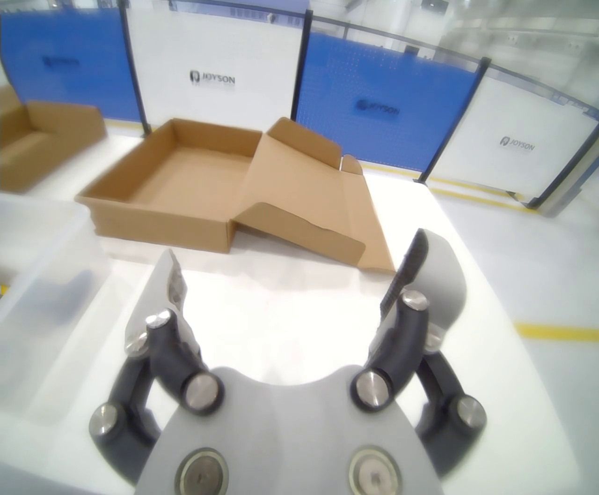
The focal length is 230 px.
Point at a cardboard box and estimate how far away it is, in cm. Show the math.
Location: (194, 181)
Edge pixels: (111, 169), (370, 199)
Size in pixels = √((370 − 111)² + (199 − 169)²) = 261 px
Physical size ≈ 49.0 cm
Distance = focal length × physical size ÷ size in pixels = 230 × 49.0 ÷ 261 = 43.2 cm
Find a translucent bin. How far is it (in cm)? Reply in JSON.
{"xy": [53, 258], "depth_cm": 19.9}
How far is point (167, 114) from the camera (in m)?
2.224
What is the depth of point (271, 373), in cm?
24.1
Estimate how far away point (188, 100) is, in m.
2.114
